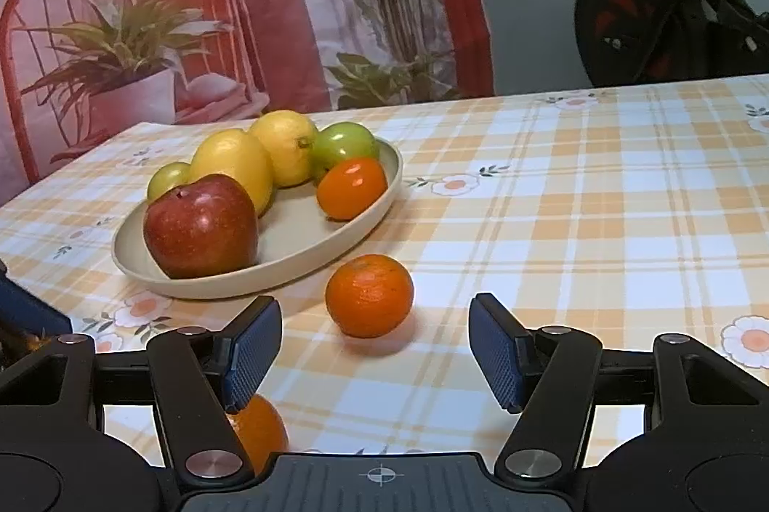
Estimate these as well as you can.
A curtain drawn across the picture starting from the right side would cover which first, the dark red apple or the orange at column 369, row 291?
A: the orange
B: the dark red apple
A: the orange
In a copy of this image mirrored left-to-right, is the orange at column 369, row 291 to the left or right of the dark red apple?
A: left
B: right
A: left
